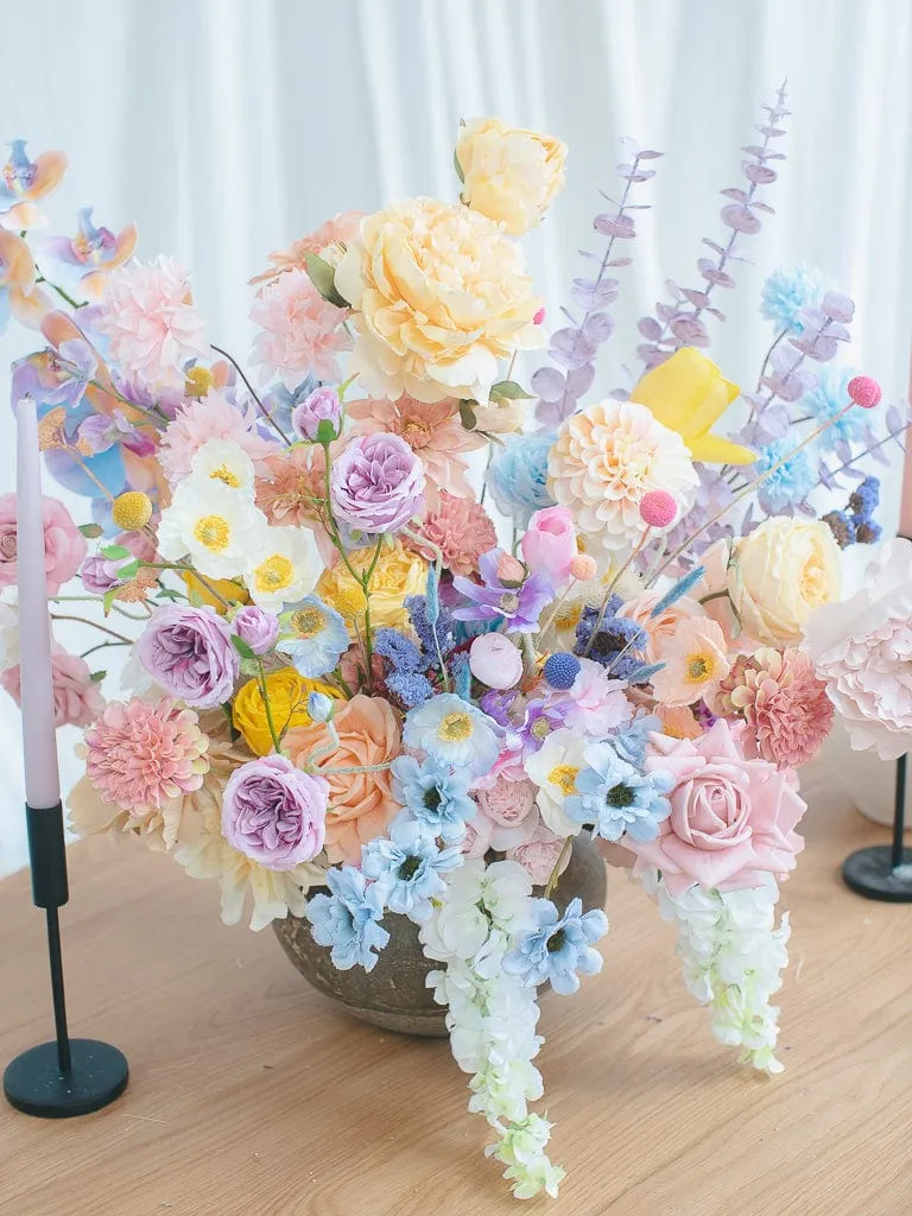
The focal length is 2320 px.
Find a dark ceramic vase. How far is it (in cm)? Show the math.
Pixel: (409, 960)
Edge pixels: (323, 994), (603, 881)
Size in pixels = sqrt((603 - 323)^2 + (994 - 881)^2) = 302 px
Physical size ≈ 18.8 cm
Depth = focal length * physical size / size in pixels = 2320 * 18.8 / 302 = 144.4 cm
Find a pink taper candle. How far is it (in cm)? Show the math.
Pixel: (35, 620)
Edge pixels: (23, 398), (42, 806)
Size in pixels = sqrt((42 - 23)^2 + (806 - 398)^2) = 408 px
Physical size ≈ 23.9 cm
Depth = focal length * physical size / size in pixels = 2320 * 23.9 / 408 = 135.9 cm
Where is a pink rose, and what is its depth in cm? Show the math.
Pixel: (721, 816)
Edge pixels: (707, 733), (736, 890)
Size in pixels = sqrt((736 - 707)^2 + (890 - 733)^2) = 160 px
Physical size ≈ 9.0 cm
Depth = focal length * physical size / size in pixels = 2320 * 9.0 / 160 = 130.5 cm
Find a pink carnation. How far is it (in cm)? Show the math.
Pixel: (151, 322)
Edge pixels: (138, 261), (165, 387)
Size in pixels = sqrt((165 - 138)^2 + (387 - 261)^2) = 129 px
Physical size ≈ 7.6 cm
Depth = focal length * physical size / size in pixels = 2320 * 7.6 / 129 = 136.7 cm
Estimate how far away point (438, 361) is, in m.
1.28
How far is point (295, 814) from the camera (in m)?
1.28
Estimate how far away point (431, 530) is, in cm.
138.7
